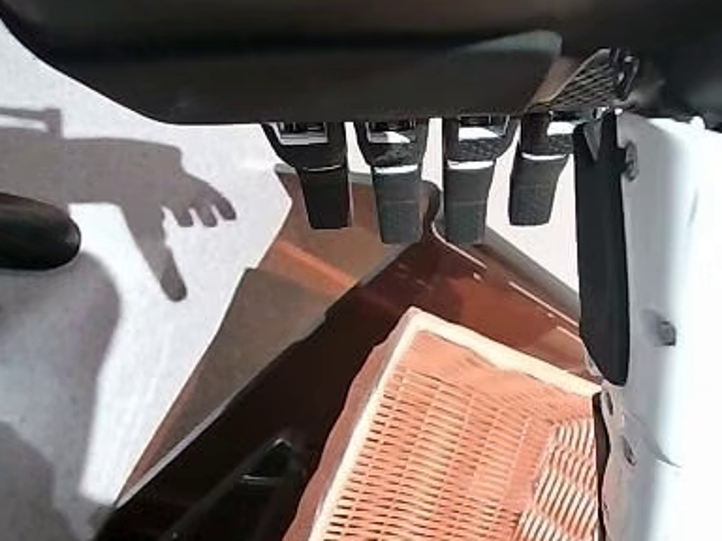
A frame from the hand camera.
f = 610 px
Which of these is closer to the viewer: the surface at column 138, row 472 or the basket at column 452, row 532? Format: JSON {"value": "basket at column 452, row 532"}
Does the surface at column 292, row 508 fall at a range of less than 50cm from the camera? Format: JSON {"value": true}
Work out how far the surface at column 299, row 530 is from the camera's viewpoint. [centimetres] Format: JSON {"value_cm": 34.1}
